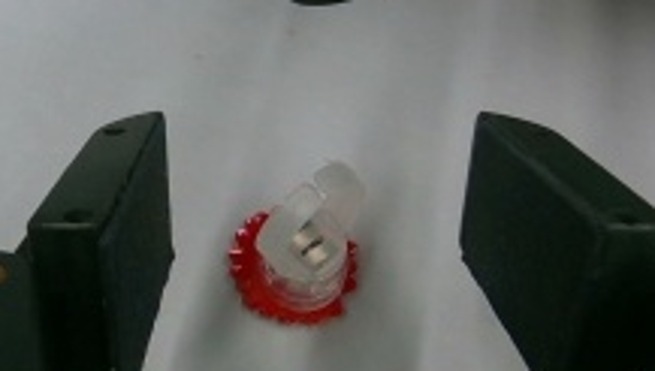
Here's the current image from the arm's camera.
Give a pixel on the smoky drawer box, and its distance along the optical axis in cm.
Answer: No smoky drawer box in view
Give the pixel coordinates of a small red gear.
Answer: 276,297
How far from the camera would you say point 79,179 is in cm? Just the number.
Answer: 7.1
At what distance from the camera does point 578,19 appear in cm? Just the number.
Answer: 16.8
